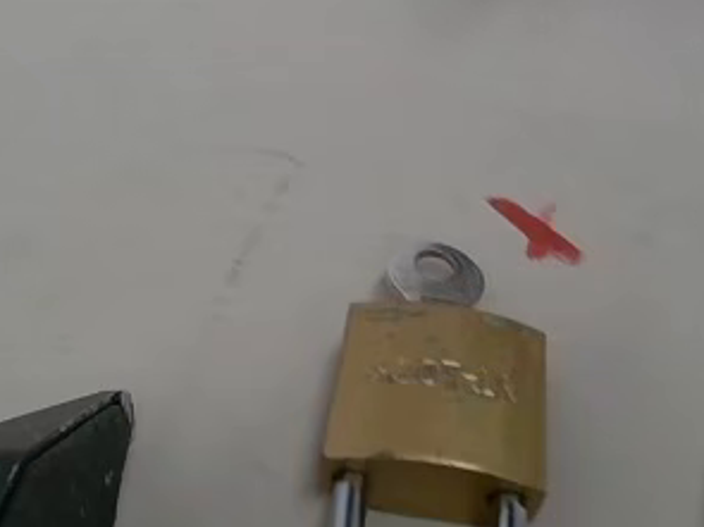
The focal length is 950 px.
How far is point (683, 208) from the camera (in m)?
0.135
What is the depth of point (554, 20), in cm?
16.5
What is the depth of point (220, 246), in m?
0.123
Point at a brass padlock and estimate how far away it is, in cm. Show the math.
Position in the image: (437, 418)
Endpoints: (325, 450), (545, 450)
Apparent size = 545 - 325 = 220 px
True size ≈ 2.3 cm
Depth = focal length * true size / apparent size = 950 * 2.3 / 220 = 9.9 cm
